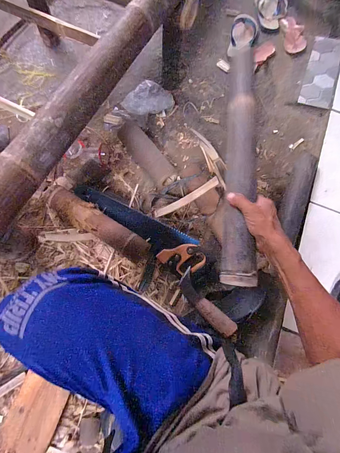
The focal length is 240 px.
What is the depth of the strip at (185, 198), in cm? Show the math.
Edges: (154, 217), (218, 180)
Actual size parallel to the image plane ≈ 22.0 cm
Size in the image = √((218 − 154)² + (217 − 180)²) = 74 px
Distance = focal length × actual size / size in the image = 240 × 22.0 / 74 = 71.4 cm
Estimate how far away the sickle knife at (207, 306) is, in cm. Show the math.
Edges: (182, 276), (232, 336)
Actual size parallel to the image plane ≈ 21.5 cm
Size in the image = √((232 − 182)² + (336 − 276)²) = 78 px
Distance = focal length × actual size / size in the image = 240 × 21.5 / 78 = 66.2 cm
